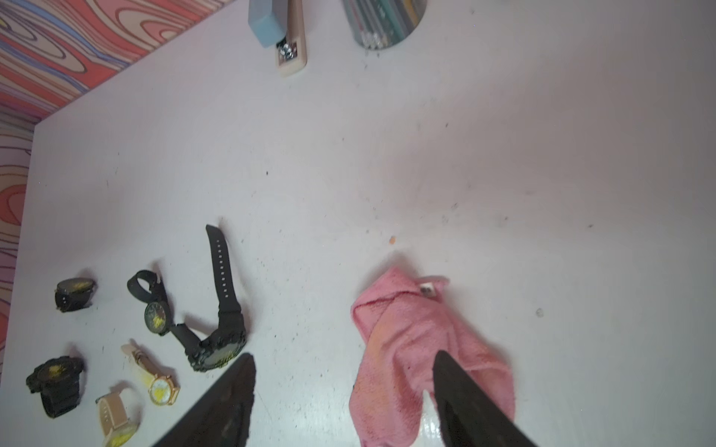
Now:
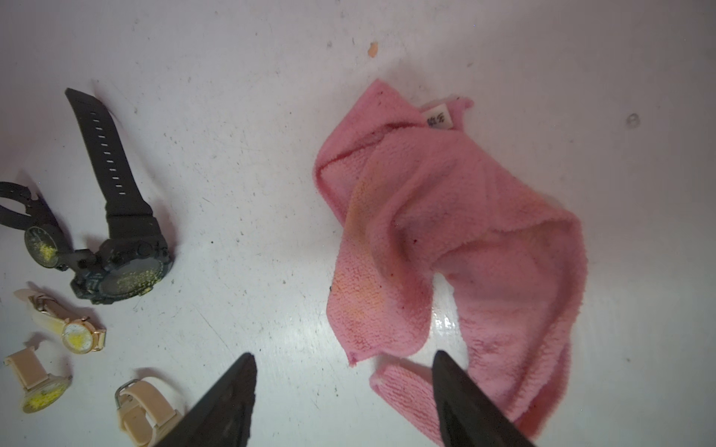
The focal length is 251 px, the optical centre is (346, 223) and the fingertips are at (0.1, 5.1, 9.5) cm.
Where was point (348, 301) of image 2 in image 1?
[365, 398]
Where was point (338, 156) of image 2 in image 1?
[367, 303]
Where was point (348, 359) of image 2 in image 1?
[360, 445]
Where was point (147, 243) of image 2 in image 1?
[236, 332]
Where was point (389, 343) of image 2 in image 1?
[391, 436]
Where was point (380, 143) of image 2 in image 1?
[392, 302]
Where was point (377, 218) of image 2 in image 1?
[387, 348]
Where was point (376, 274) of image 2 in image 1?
[385, 382]
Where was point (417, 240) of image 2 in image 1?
[411, 367]
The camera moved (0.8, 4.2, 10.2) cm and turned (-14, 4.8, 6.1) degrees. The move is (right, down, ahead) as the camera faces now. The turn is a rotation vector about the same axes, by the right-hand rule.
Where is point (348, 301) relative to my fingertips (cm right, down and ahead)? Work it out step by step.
Same point in image 1: (365, 398)
Lens distortion: small, but non-square pixels can throw off triangulation
Estimated depth ≈ 15.4 cm
Right of the camera ≈ 0.2 cm
Down from the camera ≈ 4.5 cm
Offset = (right, down, depth) − fingertips = (0.2, 4.5, 15.4) − (0.1, 5.1, 9.5) = (0.1, -0.6, 5.9) cm
Would the fingertips close on that exact spot? no
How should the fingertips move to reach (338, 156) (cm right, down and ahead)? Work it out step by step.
Same point in image 1: (367, 303)
Lens distortion: small, but non-square pixels can throw off triangulation
Estimated depth ≈ 13.8 cm
Right of the camera ≈ -0.4 cm
Down from the camera ≈ -3.4 cm
Offset = (right, down, depth) − fingertips = (-0.4, -3.4, 13.8) − (0.1, 5.1, 9.5) = (-0.5, -8.5, 4.3) cm
Would the fingertips close on that exact spot? no
